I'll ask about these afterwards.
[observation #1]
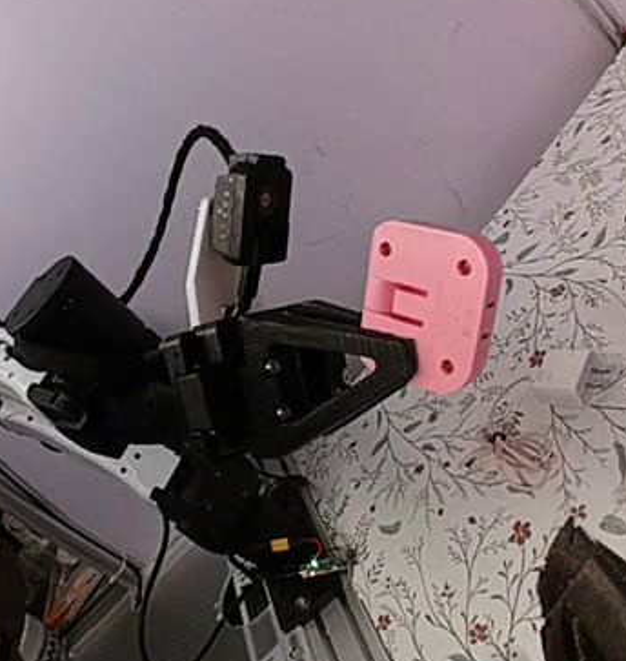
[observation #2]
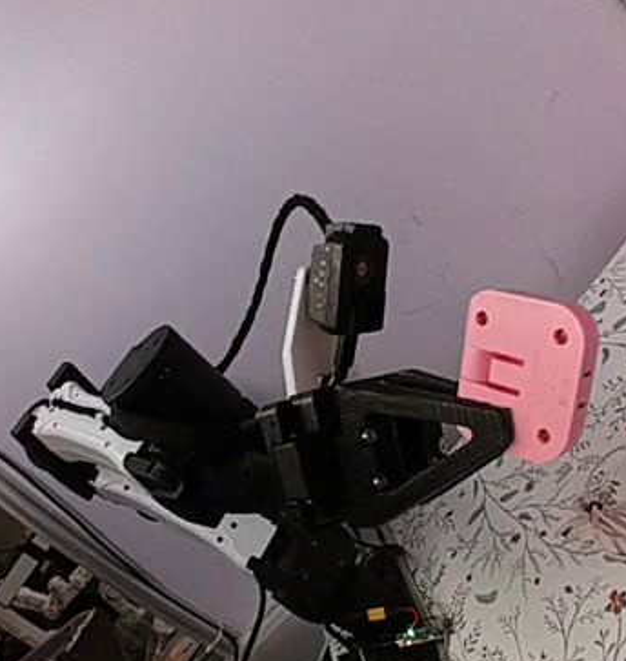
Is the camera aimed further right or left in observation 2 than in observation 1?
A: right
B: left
B: left
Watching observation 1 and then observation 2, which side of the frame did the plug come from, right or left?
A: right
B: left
B: left
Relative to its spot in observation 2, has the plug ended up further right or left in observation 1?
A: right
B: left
B: left
